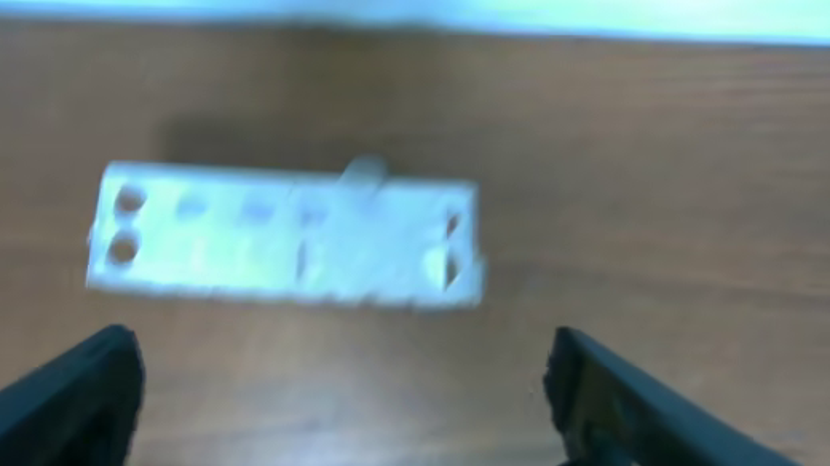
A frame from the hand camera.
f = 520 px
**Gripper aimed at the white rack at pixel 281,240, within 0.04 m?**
no

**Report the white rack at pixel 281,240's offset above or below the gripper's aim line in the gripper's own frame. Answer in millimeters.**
59 mm down

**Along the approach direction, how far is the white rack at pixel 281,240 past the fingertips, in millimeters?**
roughly 134 mm

